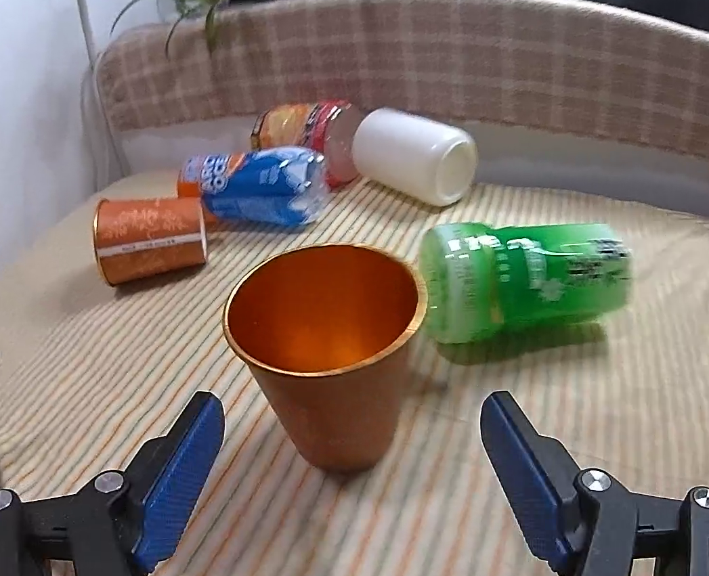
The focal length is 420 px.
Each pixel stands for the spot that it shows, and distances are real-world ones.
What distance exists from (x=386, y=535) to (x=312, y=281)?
0.371ft

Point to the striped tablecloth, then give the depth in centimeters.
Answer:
[666,447], 15.7 centimeters

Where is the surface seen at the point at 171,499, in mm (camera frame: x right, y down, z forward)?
(-39, 45, 75)

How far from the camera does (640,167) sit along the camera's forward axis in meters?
0.336

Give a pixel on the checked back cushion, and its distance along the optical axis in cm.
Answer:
(565, 54), 30.0 cm

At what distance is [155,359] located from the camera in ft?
0.784

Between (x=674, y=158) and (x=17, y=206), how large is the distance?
76.7 cm

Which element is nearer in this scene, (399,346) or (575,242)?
(399,346)

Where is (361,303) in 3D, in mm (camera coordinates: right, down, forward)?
(3, 7, 178)

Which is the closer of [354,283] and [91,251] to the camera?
[354,283]

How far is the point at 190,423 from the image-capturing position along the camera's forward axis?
0.094 metres

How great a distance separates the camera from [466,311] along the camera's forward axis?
196 mm

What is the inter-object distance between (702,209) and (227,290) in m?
0.476

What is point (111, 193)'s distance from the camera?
479mm

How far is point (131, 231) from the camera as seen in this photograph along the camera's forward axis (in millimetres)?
271

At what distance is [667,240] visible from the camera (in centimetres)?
28.7

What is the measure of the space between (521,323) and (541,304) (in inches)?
0.59

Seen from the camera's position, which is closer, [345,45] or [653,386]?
[653,386]

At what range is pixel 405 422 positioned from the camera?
0.195 metres
